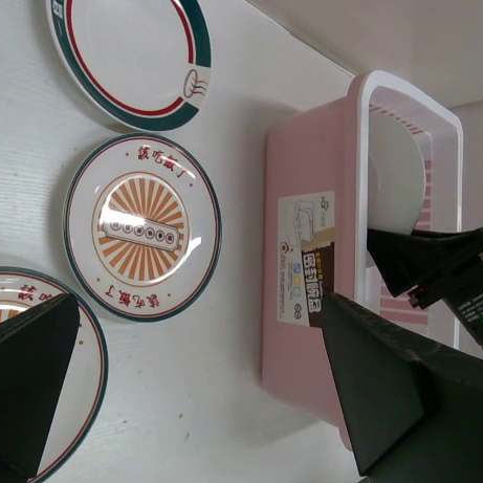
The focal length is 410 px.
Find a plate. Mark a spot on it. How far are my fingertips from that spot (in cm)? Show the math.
Where the fingertips would meet: at (196, 302), depth ≈ 14.9 cm
Plate: at (140, 219), depth ≈ 39.4 cm
Forward = object depth - fingertip depth = 39.4 - 14.9 = 24.5 cm
Right of the fingertips ≈ -6.3 cm
Down from the fingertips ≈ -5.2 cm
Distance = sqrt(forward^2 + right^2 + down^2) = sqrt(24.5^2 + (-6.3)^2 + (-5.2)^2) = 25.8 cm
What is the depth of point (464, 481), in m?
0.069
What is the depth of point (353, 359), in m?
0.117
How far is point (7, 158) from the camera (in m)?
0.316
